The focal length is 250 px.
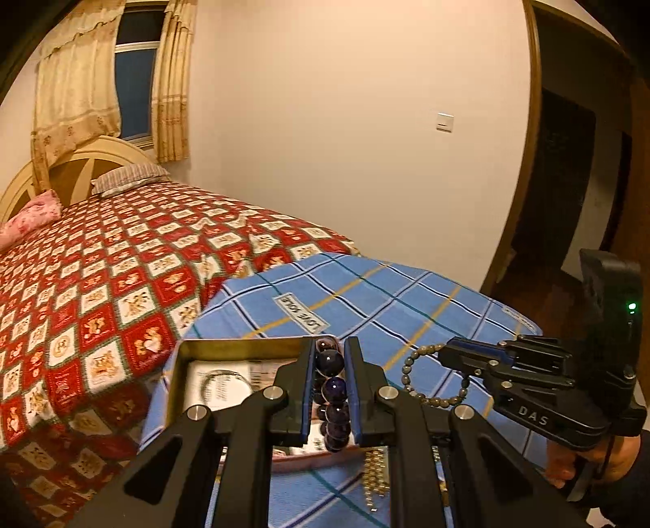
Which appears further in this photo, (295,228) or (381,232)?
(381,232)

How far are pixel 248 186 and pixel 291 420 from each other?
228.7 centimetres

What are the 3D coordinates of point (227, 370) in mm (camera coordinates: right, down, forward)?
(-125, 113, 280)

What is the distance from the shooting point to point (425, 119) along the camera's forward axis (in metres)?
1.044

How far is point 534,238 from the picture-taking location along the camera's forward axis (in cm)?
166.0

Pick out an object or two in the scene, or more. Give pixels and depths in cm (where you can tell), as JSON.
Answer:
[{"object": "tin", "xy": [240, 345], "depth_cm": 28.1}, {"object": "blue checked cloth", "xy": [406, 300], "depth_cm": 43.6}, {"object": "dark bead bracelet", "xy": [333, 399]}]

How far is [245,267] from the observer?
48.7 centimetres

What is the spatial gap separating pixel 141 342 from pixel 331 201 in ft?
4.876

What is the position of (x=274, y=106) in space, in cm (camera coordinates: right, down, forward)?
(-40.5, -131.6, 153.5)

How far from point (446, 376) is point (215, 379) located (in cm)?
30.6

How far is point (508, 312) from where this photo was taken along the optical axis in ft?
1.377

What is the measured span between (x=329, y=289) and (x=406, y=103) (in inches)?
48.01

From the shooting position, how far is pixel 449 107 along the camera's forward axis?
936 millimetres

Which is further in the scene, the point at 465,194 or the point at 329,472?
the point at 465,194

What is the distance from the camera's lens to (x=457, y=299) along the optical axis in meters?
0.443

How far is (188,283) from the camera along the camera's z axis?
0.432m

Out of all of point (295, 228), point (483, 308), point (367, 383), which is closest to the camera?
point (367, 383)

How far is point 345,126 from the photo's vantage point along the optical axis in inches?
52.20
